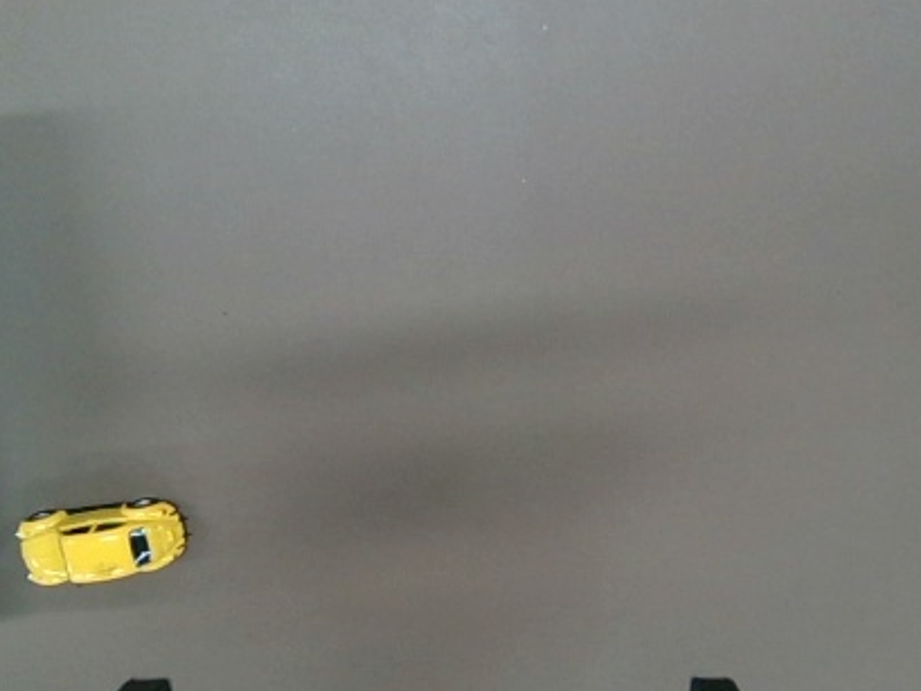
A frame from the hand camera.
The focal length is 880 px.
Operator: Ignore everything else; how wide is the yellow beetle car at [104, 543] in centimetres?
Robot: around 4.4 cm
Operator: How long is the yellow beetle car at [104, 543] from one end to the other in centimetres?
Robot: around 9.4 cm
